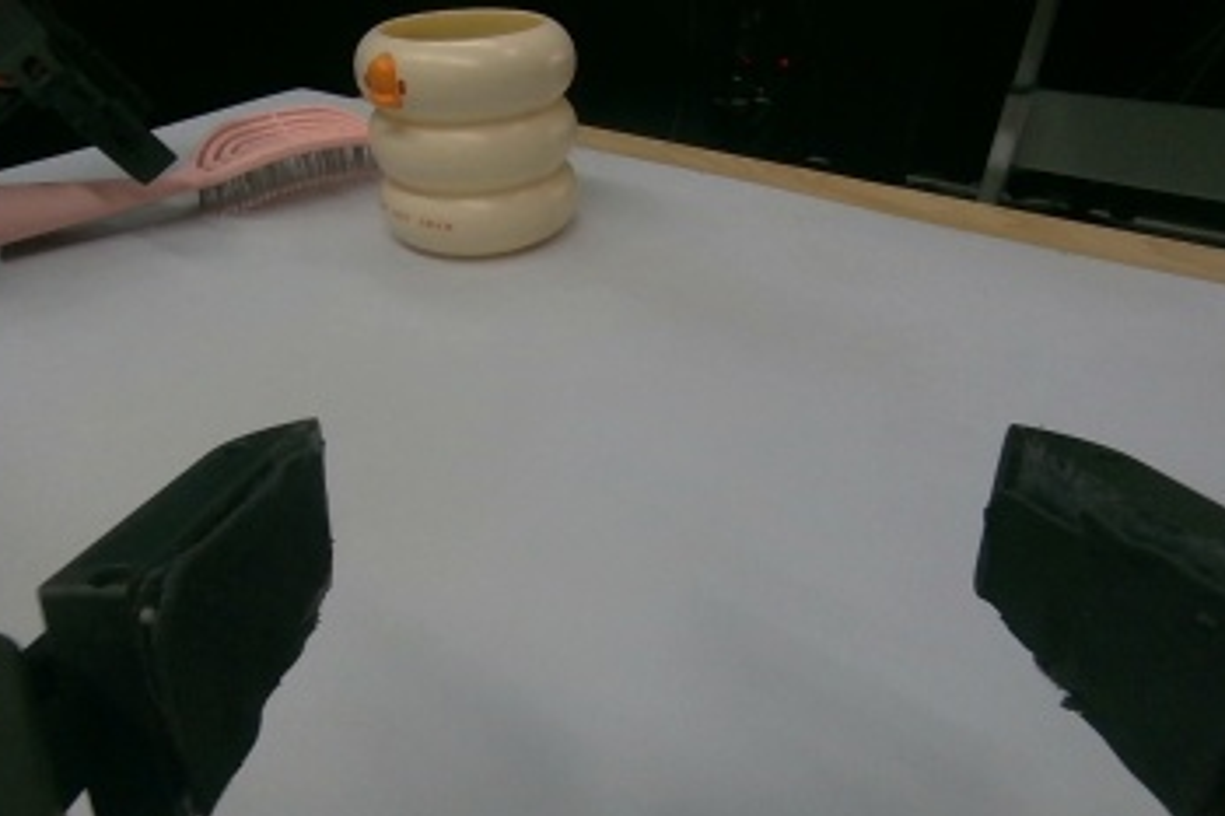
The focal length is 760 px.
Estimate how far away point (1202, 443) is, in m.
0.247
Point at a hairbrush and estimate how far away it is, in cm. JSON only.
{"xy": [285, 152], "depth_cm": 43.1}
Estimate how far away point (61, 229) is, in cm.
42.3
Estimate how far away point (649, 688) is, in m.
0.183
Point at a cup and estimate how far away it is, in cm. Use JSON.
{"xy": [467, 71], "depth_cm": 31.8}
